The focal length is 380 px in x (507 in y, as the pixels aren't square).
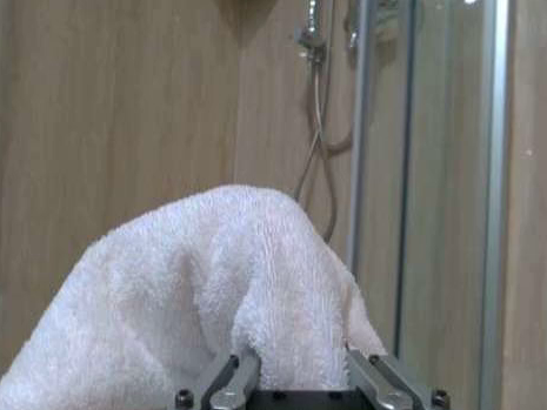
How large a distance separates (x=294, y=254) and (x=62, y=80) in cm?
104.9

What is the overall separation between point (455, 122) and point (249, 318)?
0.82m

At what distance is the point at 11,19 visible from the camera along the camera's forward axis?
932 mm

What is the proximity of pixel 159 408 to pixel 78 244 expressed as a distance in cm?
98.7

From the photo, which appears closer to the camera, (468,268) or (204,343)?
(204,343)

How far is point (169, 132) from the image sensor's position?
4.074ft

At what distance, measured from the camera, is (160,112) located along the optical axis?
4.006ft

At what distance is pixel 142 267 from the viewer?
0.18m

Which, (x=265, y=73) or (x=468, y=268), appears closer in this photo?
(x=468, y=268)

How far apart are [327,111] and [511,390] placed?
0.71m

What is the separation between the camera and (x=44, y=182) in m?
0.98

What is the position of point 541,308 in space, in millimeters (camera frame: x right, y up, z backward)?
(526, -152, -729)

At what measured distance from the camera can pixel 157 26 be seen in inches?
47.87

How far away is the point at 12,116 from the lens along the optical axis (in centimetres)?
93.3

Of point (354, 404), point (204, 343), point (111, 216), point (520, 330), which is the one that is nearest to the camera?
point (354, 404)

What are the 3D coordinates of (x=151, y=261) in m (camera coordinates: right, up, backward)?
(-0.059, -0.020, -0.184)

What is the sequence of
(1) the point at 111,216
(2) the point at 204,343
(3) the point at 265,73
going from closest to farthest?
(2) the point at 204,343 → (1) the point at 111,216 → (3) the point at 265,73

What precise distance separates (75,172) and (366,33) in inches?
33.38

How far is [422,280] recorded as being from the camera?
86.9cm

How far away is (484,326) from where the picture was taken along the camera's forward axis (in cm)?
77.3

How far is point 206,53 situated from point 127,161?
0.41 metres

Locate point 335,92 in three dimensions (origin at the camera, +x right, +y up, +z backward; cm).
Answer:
(18.6, 25.1, -113.6)

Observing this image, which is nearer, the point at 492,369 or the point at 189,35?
the point at 492,369
